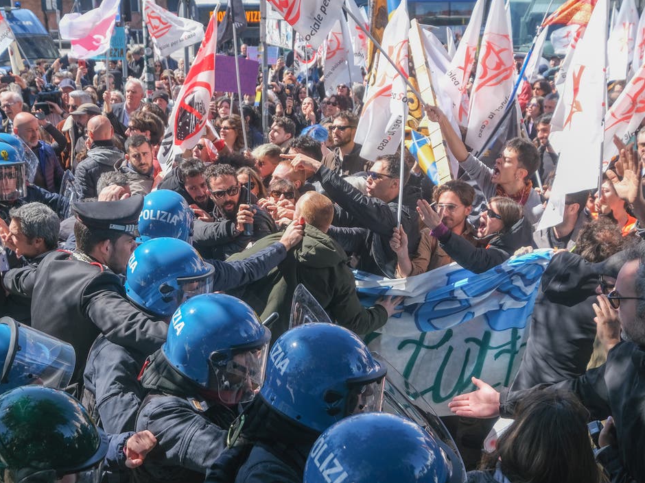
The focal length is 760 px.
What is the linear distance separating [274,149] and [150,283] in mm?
3228

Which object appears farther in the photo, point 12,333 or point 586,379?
point 586,379

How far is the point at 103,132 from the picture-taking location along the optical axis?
700cm

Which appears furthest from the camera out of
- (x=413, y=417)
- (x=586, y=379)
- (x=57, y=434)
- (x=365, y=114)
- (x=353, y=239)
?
(x=365, y=114)

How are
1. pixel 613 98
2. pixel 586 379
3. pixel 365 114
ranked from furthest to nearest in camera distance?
1. pixel 613 98
2. pixel 365 114
3. pixel 586 379

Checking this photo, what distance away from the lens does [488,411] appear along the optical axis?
2.96 metres

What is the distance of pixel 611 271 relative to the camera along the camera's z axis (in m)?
3.33

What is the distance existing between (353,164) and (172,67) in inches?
715

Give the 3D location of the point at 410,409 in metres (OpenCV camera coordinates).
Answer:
(0.26, 0.50, 2.29)

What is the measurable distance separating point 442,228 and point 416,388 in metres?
0.95

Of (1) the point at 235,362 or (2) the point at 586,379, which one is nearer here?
(1) the point at 235,362

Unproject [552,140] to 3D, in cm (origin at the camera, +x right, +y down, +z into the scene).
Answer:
(183, -80, 604)

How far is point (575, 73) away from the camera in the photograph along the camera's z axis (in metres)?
5.34

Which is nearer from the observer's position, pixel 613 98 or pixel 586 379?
pixel 586 379

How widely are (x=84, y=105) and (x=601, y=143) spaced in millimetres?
6082

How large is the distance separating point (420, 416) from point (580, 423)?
18.0 inches

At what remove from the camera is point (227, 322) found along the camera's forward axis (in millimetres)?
2446

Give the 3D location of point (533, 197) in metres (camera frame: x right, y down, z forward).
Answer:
(1.57, -0.33, 5.64)

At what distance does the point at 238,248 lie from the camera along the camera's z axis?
473 cm

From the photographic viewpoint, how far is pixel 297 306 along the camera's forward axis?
9.84ft

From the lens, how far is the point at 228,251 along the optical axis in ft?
15.6

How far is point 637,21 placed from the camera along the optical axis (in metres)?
13.1

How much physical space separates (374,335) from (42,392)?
9.22 ft
